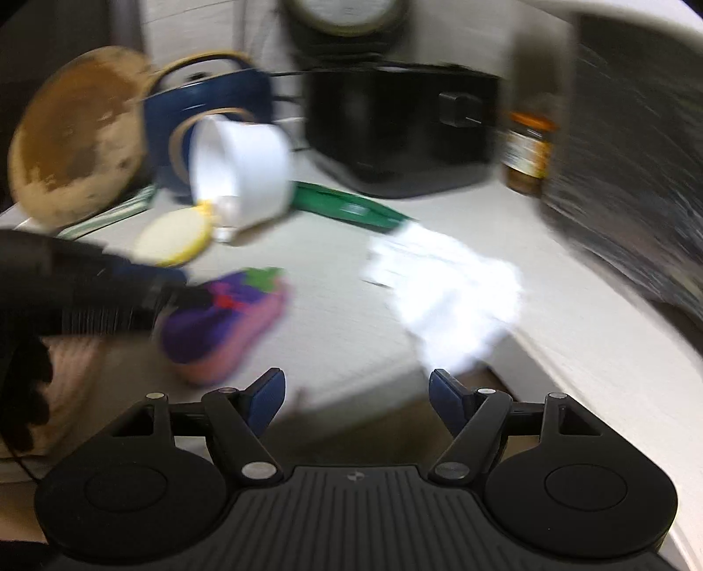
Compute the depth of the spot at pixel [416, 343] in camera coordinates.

Estimated at 9.1 inches.

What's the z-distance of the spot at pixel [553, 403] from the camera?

Approximately 3.1 inches.

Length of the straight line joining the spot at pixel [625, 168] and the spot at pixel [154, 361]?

That's roughly 18.1 inches.

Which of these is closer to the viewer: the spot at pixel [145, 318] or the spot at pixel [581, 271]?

The spot at pixel [145, 318] is in front.

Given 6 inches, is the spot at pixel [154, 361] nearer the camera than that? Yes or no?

no

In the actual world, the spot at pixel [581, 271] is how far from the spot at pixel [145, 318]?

I get 14.4 inches.

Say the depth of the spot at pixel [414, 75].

Around 11.7 inches.

